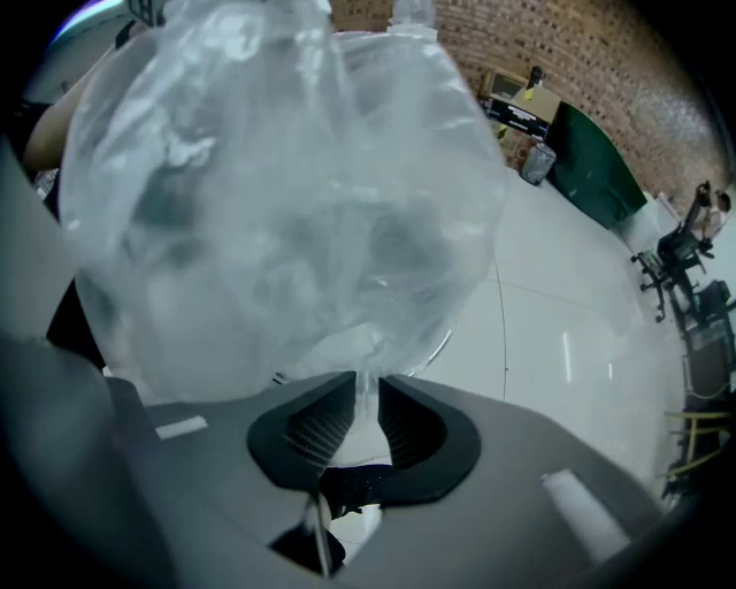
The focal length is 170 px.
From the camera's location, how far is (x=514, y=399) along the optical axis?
1.080 ft

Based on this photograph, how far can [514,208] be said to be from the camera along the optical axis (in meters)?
0.702

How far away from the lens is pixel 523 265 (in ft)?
1.746

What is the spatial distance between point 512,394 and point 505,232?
622 mm

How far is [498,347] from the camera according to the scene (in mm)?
401

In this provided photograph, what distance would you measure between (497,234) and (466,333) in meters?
0.475

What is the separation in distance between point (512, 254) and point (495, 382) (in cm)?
48.3

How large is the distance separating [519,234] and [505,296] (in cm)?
38.1

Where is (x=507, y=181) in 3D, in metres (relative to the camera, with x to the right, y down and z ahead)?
(0.936, -0.719, 0.863)

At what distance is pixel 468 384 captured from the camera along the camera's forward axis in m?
0.364

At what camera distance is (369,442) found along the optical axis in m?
0.309

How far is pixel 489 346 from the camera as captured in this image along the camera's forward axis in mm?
406

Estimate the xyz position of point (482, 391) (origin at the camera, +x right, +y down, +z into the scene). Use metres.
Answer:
(0.288, 0.261, 0.352)

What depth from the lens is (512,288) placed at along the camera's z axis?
1.601ft

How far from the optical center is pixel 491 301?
468mm

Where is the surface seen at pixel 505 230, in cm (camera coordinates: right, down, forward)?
(59.7, -25.1, 61.9)
